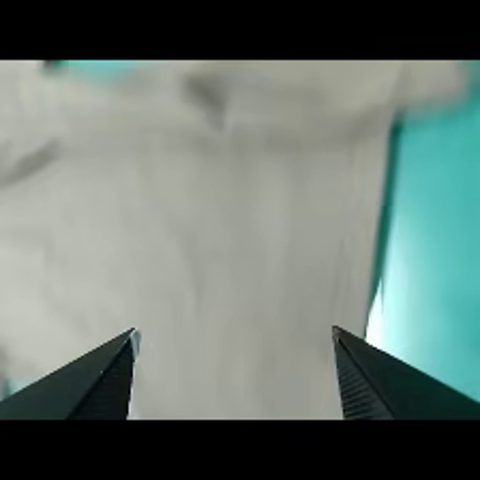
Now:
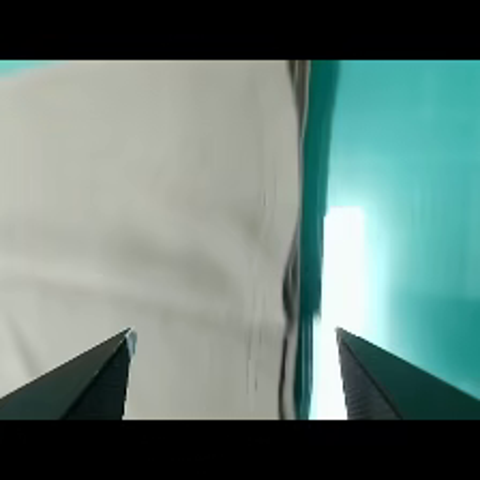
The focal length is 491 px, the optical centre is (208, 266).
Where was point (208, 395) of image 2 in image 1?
[278, 322]
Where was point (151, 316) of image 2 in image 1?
[220, 259]
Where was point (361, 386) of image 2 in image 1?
on the gripper
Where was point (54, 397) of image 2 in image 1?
on the gripper
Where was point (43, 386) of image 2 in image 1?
on the gripper
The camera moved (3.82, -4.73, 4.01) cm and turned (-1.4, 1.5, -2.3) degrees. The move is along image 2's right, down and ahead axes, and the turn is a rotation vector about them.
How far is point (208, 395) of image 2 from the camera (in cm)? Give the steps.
Same point in image 1: (278, 322)
Lens distortion: small
With the camera's turn undone = (278, 322) rotated by (1.4, -1.5, 2.3) degrees = (263, 312)
Shift in y = 312 - 395 = -83 px
Pixels from centre = 312 - 266 = 46 px
Depth = (focal length * move down - pixels from centre * move ahead) / shift = (491 * (-4.73) - 46 * 4.01) / (-83) = (-2322.43 - 184.46) / (-83) = -2506.89 / (-83) = 30.2 cm
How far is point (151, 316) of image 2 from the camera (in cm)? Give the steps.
Same point in image 1: (220, 259)
Lens distortion: small
With the camera's turn undone = (220, 259) rotated by (1.4, -1.5, 2.3) degrees = (208, 247)
Shift in y = 247 - 316 = -69 px
Pixels from centre = 247 - 266 = -19 px
Depth = (focal length * move down - pixels from centre * move ahead) / shift = (491 * (-4.73) - (-19) * 4.01) / (-69) = (-2322.43 - (-76.19)) / (-69) = -2246.24 / (-69) = 32.6 cm
